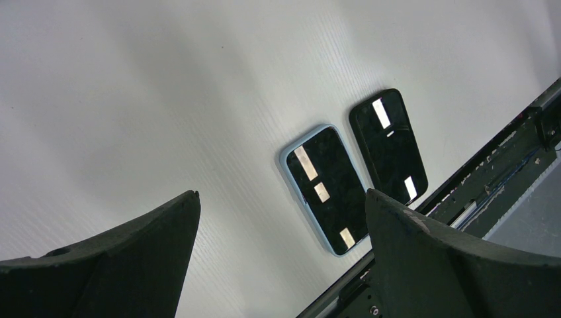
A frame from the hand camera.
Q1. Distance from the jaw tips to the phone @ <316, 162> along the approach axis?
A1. 4.5 inches

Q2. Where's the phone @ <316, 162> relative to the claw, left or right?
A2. Right

